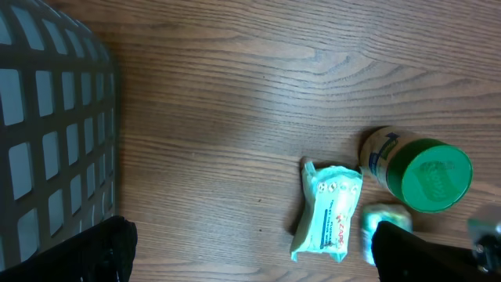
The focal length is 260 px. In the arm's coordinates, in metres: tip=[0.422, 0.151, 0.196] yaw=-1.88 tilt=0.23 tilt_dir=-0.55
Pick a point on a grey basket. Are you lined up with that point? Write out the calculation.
Grey basket: at (58, 69)
Where the gripper would land: (240, 130)
Offset right in the picture ≈ -0.107 m
Offset up in the picture ≈ 0.061 m
Picture right, in the arm's axes = (cos(yaw), sin(yaw)) = (cos(-1.88), sin(-1.88)) = (-0.304, -0.953)
Picture up, in the arm's axes = (-sin(yaw), cos(yaw)) = (0.953, -0.304)
Move = offset right × picture right + offset up × picture up = -0.107 × (-0.304, -0.953) + 0.061 × (0.953, -0.304) = (0.091, 0.083) m
Target = tip + move = (0.422, 0.151) + (0.091, 0.083) = (0.513, 0.234) m
Length of the move = √(0.091² + 0.083²) = 0.123 m
Lined up (within 0.02 m)? 0.123 ≥ 0.02, so no
